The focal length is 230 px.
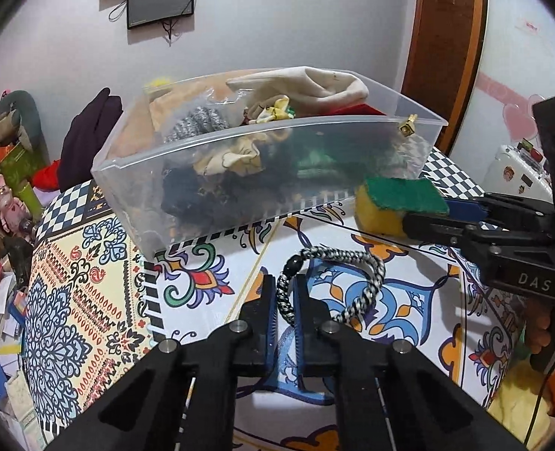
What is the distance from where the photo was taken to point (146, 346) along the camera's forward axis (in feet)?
0.34

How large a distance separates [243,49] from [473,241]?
1.61m

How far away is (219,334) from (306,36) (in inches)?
71.07

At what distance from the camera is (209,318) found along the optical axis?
11.7 cm

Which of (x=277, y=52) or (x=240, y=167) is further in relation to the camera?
(x=277, y=52)

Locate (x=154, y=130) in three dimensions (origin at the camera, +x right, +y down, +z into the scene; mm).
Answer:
(-133, -101, 207)

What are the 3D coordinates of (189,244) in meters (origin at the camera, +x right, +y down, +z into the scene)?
(-0.060, 0.013, 0.151)

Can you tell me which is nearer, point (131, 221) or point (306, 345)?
point (306, 345)

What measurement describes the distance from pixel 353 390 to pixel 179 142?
0.12m

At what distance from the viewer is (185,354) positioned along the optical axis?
6.5 cm

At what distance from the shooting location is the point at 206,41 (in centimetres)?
103.2

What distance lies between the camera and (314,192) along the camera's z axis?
159 millimetres

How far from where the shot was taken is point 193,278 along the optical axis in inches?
5.22

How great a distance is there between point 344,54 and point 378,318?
77.81 inches

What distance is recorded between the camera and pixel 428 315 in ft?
0.38

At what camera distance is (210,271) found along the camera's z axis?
0.450 ft

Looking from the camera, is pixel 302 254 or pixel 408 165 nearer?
pixel 302 254
